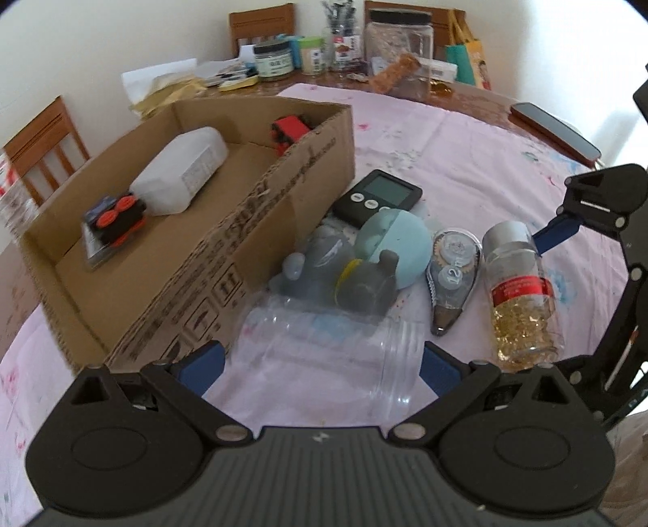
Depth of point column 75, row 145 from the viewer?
approx. 757 millimetres

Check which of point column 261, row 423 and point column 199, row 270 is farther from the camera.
point column 261, row 423

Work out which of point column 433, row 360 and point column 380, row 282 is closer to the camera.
point column 433, row 360

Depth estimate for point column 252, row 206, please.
approx. 154 millimetres

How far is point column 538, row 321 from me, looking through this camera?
approx. 128 millimetres

